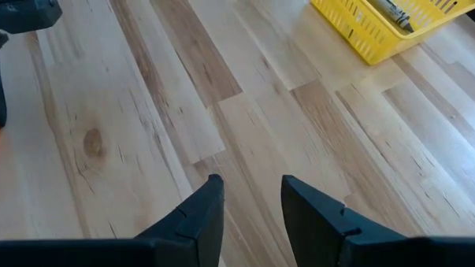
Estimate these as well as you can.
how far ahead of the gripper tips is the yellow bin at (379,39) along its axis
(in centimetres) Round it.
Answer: 18
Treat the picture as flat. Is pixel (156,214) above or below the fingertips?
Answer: below
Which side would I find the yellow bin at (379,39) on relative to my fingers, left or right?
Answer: right
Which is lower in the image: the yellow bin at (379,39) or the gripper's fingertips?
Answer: the gripper's fingertips
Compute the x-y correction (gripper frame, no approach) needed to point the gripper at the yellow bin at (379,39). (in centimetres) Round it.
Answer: right: 14; up: 6
